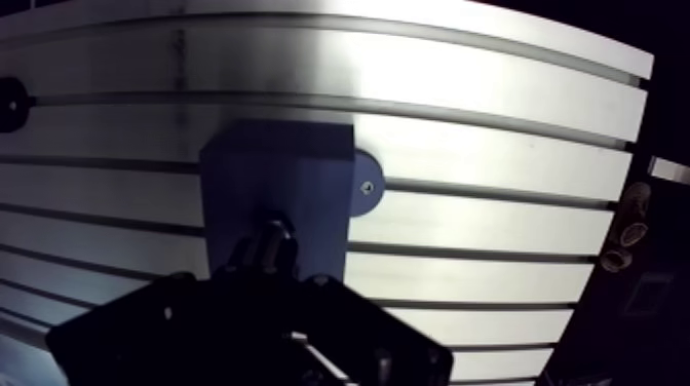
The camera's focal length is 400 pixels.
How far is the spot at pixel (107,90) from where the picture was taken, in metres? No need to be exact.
0.23 metres
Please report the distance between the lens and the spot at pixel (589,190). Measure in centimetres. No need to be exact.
25 centimetres
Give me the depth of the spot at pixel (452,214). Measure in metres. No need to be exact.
0.27 metres
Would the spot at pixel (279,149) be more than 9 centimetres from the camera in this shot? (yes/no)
Yes
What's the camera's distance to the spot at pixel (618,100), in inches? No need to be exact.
9 inches
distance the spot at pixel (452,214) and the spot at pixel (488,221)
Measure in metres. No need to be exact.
0.03 metres
